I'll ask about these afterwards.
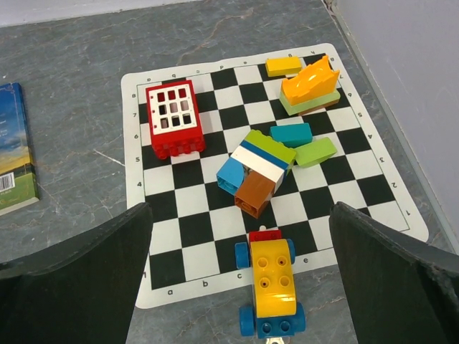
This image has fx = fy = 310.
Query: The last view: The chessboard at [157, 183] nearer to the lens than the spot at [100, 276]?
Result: No
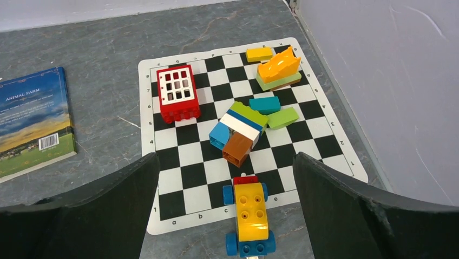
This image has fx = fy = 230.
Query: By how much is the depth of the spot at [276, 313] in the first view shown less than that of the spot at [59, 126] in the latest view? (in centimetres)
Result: 15.4 centimeters
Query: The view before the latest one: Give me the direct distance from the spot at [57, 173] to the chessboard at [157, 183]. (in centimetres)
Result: 13.3 centimeters
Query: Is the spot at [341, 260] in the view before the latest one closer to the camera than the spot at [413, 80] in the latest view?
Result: Yes
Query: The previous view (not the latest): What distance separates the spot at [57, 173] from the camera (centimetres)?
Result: 40.8 centimeters
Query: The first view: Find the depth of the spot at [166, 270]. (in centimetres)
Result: 34.1 centimeters
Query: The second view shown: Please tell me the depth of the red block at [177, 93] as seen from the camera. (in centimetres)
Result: 40.3 centimeters
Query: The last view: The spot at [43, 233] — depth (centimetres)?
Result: 5.6 centimeters
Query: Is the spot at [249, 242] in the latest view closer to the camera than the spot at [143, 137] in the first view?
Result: Yes
